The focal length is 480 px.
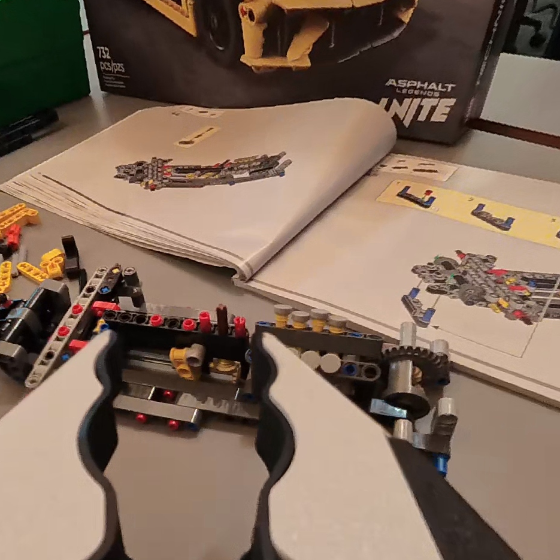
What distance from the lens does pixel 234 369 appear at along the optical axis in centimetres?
22.5

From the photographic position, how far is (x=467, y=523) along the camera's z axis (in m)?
0.076

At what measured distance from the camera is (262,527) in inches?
2.71

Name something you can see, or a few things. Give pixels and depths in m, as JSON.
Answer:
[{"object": "studded chassis", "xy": [215, 366], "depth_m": 0.226}]

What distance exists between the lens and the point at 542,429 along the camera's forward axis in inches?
8.57

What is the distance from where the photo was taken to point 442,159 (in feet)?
1.382

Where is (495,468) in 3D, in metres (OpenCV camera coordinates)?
(0.085, 0.078, 0.201)

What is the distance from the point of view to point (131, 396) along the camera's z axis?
217mm

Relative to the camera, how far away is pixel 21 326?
0.228 metres

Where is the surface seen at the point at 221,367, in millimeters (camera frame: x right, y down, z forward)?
(-29, 43, 225)

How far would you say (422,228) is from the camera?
336 mm
